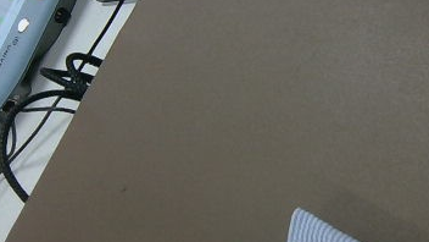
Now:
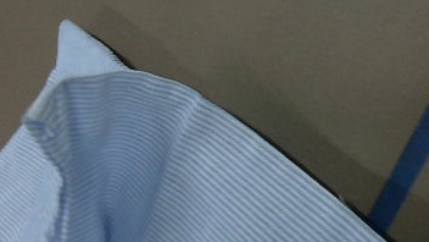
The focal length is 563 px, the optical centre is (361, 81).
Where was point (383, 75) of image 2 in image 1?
out of view
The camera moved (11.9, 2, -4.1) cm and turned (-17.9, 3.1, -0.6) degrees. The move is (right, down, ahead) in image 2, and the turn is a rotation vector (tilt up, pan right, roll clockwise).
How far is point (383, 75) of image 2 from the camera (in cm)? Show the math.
Same point in image 1: out of view, so can't triangulate
Estimated depth ≈ 22.0 cm
